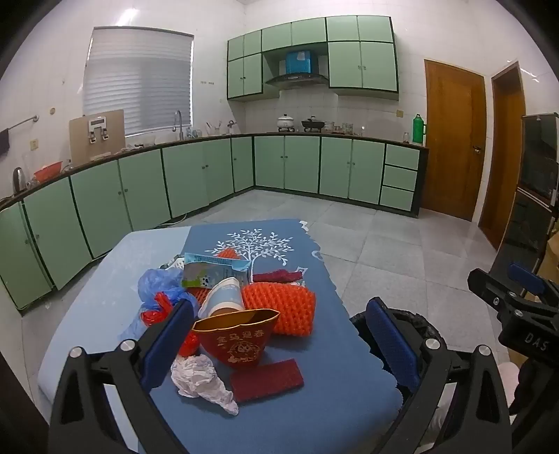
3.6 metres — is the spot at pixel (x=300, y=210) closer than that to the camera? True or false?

true

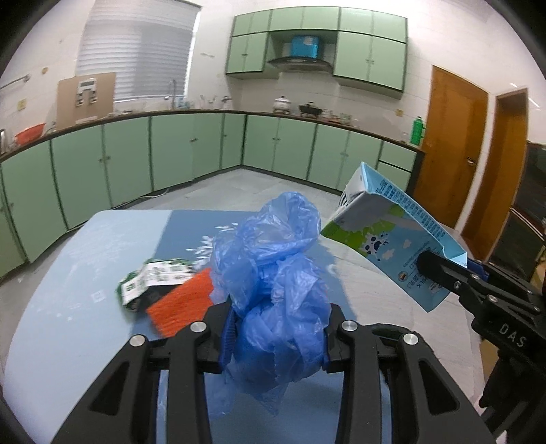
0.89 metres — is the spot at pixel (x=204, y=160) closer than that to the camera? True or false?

false

